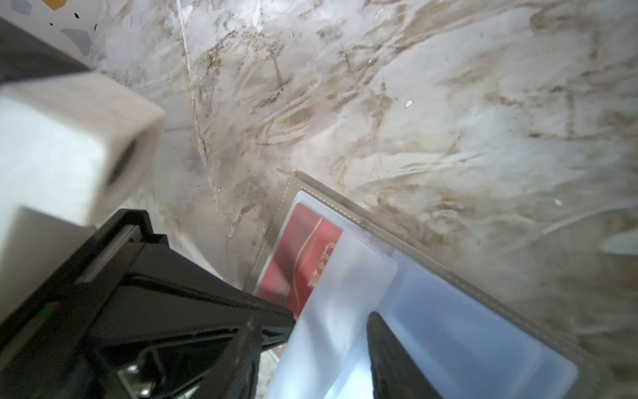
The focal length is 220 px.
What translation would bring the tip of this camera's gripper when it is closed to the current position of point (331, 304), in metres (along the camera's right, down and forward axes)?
(0.009, -0.002, 0.014)

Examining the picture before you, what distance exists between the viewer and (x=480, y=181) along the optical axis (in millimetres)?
105

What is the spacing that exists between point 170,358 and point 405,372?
0.108 metres

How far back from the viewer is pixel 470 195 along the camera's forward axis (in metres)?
0.106

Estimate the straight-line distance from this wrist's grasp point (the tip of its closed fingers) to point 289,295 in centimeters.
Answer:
4.7

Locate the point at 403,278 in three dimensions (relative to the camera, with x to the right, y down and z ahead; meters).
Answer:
(0.045, 0.038, 0.112)

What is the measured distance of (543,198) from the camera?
0.094m

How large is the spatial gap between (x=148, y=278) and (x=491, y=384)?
0.150m

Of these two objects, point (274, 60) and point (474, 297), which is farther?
point (274, 60)

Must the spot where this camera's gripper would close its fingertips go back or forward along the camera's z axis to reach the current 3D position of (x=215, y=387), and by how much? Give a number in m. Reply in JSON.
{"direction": "back", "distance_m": 0.034}

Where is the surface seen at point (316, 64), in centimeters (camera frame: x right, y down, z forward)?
(0.1, -8.5, 15.3)

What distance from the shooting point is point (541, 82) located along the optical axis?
3.83 inches

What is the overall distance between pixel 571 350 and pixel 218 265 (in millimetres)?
202

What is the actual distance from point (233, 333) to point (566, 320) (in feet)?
0.454

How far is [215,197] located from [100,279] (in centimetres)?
10.6

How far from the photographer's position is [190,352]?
4.49 inches

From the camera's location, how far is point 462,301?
0.333 feet

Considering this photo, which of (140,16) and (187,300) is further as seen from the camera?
(140,16)

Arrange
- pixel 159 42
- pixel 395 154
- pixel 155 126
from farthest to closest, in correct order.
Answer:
pixel 159 42 > pixel 395 154 > pixel 155 126

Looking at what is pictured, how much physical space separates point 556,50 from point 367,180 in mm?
95

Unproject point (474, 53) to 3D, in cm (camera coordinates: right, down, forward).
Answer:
(7.9, -6.6, 11.0)

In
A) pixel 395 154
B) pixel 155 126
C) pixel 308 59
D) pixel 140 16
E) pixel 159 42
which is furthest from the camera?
pixel 140 16

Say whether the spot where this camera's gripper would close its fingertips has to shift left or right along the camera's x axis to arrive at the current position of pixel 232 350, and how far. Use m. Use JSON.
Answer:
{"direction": "left", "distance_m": 0.025}

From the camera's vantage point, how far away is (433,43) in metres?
0.119

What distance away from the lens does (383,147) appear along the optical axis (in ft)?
0.418

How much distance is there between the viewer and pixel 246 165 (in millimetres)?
177
